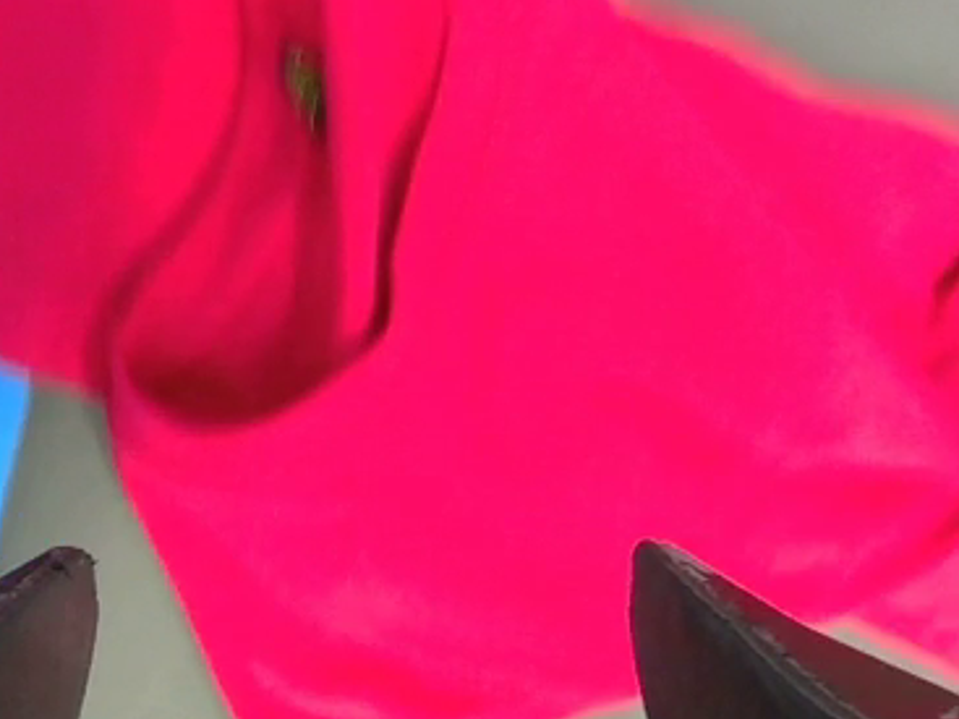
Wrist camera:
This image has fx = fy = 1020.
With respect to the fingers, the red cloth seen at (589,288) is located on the right.
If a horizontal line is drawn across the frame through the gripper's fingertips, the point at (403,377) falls above it.
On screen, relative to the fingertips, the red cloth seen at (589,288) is higher.
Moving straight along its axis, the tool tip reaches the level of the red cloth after 5.4 inches.
